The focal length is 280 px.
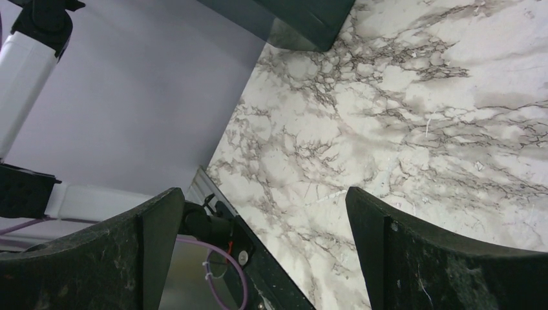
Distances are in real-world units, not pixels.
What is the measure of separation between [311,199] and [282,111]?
0.749 ft

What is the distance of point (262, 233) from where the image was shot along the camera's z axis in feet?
1.80

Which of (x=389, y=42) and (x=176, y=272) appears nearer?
(x=389, y=42)

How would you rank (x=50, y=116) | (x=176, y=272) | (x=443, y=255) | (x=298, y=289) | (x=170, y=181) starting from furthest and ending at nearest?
1. (x=170, y=181)
2. (x=176, y=272)
3. (x=50, y=116)
4. (x=298, y=289)
5. (x=443, y=255)

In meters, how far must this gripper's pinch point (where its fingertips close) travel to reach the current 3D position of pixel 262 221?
0.43

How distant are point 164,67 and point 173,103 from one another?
93 mm

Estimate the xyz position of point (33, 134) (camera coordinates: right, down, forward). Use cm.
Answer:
(-54.6, -5.2, 62.4)

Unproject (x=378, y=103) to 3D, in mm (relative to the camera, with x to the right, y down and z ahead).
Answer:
(160, -84, 435)

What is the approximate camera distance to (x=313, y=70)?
1.906ft

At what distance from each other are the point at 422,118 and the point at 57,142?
0.76 meters

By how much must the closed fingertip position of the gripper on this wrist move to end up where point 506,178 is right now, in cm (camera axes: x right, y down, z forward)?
(24.6, 0.4, 13.8)

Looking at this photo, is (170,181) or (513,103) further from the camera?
(170,181)

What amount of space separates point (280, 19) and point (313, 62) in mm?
135

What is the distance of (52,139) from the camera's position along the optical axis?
25.35 inches

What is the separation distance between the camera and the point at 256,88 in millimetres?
737

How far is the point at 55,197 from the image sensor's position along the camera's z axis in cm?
41.6

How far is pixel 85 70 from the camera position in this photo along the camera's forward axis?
0.63 m

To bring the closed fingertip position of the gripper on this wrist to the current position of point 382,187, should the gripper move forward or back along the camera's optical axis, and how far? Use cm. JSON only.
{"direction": "forward", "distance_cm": 24.0}

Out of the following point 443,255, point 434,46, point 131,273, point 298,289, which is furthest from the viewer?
point 298,289

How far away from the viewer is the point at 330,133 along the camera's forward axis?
49.2 cm

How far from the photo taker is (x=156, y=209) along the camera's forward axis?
0.12 meters

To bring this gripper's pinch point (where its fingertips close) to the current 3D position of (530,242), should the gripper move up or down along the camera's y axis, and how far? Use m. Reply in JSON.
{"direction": "down", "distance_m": 0.062}

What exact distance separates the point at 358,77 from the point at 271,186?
265 millimetres

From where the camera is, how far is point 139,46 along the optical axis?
0.66 m

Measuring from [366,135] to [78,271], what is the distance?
41.5 cm

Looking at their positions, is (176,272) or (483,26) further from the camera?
(176,272)

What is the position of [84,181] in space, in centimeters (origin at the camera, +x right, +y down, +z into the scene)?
(-49.0, 6.2, 70.9)
